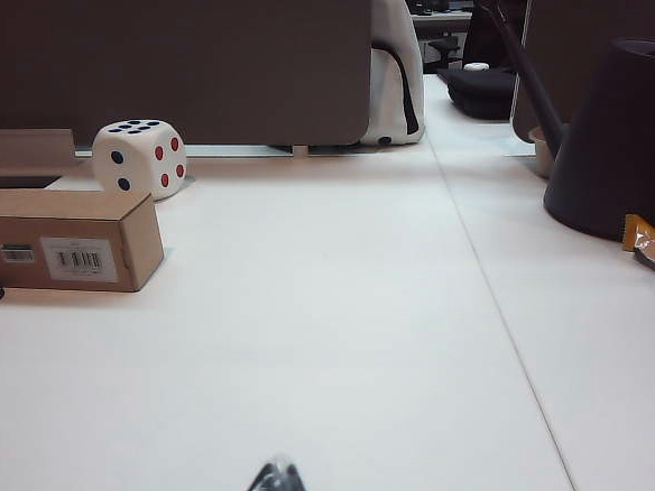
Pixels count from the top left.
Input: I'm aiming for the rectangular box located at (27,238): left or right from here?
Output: It's left for the rectangular box located at (27,238).
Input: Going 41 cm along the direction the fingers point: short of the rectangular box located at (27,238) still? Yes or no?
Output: No.
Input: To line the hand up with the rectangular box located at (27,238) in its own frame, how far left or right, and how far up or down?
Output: Move the gripper 24.5 cm to the left and 11.9 cm down.
